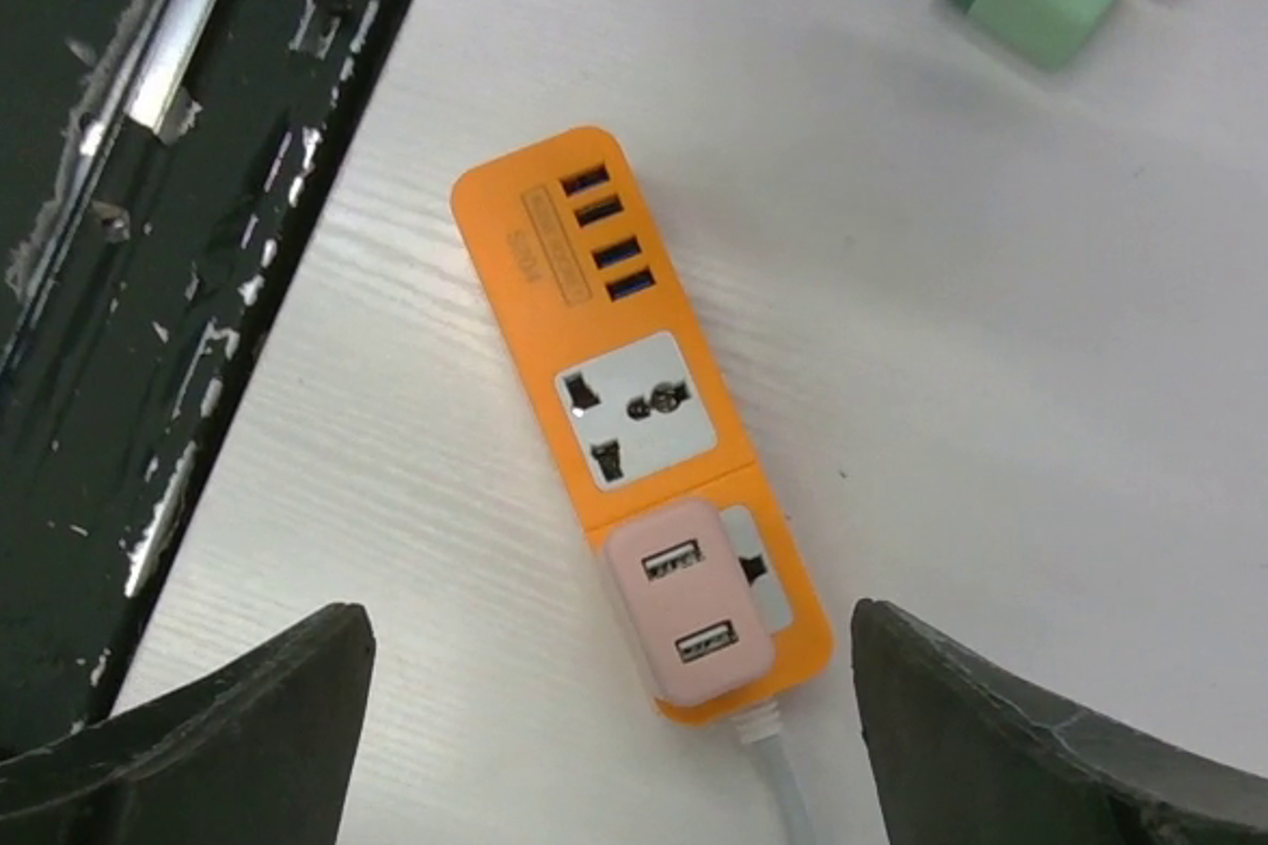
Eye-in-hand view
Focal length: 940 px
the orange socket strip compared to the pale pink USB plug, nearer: the pale pink USB plug
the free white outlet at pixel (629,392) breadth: 3 centimeters
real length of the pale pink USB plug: 4 centimeters
